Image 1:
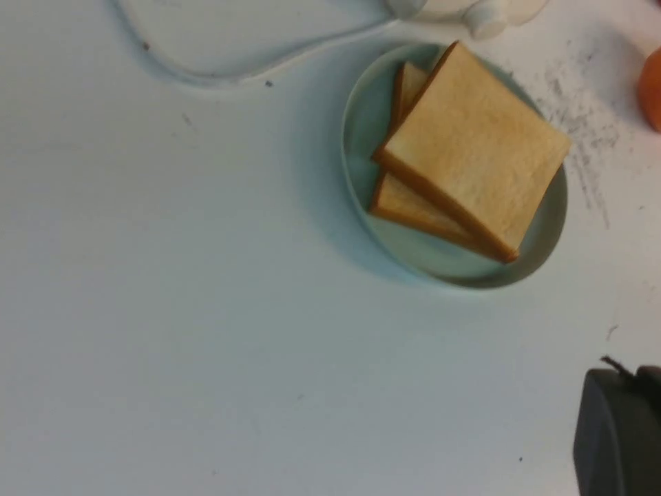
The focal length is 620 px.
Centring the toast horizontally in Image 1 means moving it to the left.
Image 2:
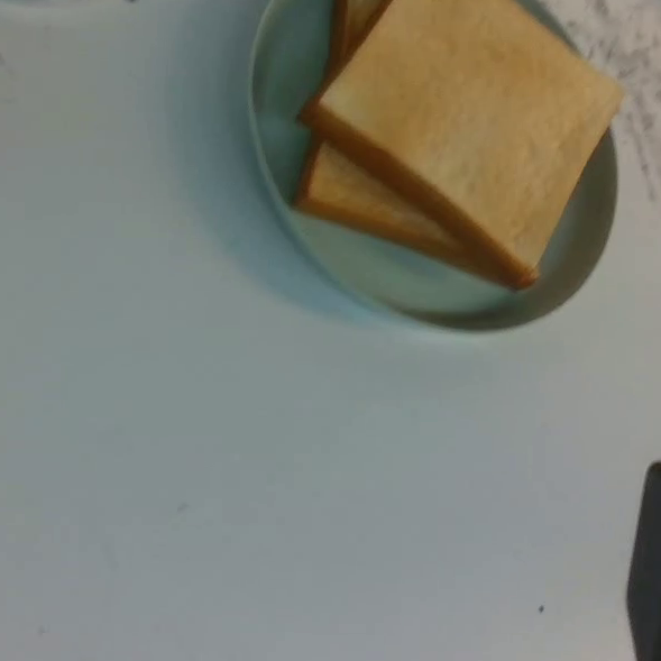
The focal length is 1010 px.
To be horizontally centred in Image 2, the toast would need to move left.
